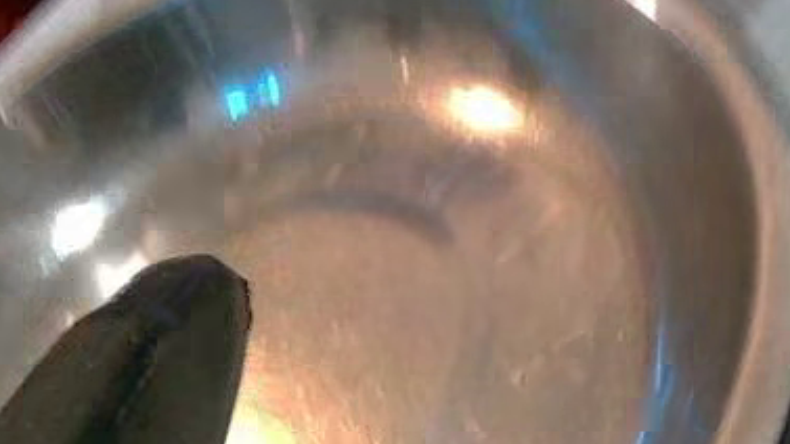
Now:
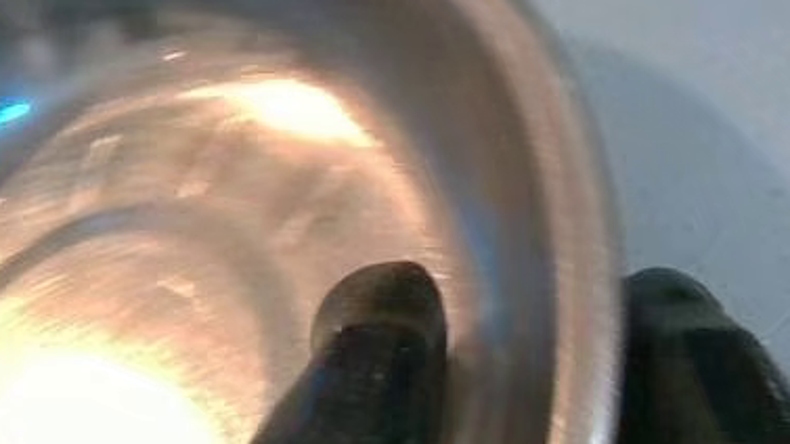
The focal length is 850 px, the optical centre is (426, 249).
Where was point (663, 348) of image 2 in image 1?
on the gripper
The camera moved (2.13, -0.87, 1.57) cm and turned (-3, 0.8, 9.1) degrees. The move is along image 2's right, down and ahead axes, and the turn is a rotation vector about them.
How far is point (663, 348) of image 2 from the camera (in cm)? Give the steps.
Same point in image 1: it moves with the camera, so can't triangulate
Depth ≈ 7.9 cm
